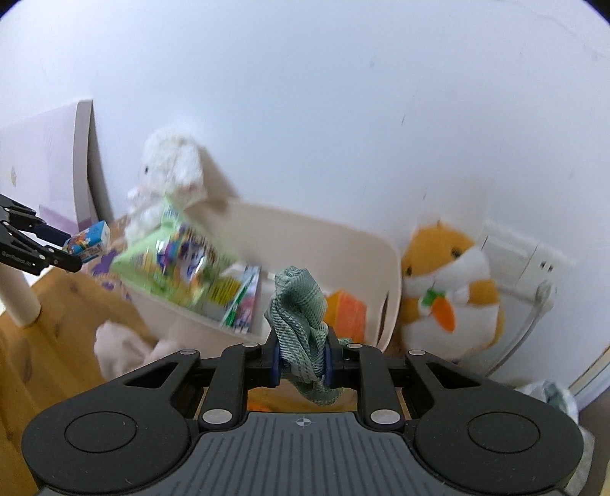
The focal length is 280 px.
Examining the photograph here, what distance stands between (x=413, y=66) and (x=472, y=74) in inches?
2.70

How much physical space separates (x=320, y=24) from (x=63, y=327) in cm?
56.2

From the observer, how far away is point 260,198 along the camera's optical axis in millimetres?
415

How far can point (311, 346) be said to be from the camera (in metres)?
0.110

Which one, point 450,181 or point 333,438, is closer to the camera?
point 333,438

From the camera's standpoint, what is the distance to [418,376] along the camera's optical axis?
7.2 centimetres

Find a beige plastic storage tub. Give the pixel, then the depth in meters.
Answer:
(343, 263), 0.387 meters

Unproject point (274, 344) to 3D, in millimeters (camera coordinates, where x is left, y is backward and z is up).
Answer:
(10, -107, -31)

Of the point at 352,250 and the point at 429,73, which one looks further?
the point at 352,250

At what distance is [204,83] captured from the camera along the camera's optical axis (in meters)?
0.326

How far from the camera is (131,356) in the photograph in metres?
0.253

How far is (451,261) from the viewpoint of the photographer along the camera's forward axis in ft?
0.971

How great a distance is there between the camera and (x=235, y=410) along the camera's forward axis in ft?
0.193

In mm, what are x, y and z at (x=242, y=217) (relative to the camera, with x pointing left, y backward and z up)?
(84, -396, 67)

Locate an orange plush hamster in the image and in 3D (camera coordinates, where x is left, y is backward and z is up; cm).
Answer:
[450,298], at (-17.1, -29.0, -3.8)

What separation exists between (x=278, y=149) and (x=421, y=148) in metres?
0.191

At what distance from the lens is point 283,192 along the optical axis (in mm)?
400

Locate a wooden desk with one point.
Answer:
(50, 336)

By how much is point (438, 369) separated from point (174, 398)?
0.077 metres

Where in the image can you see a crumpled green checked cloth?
(299, 321)
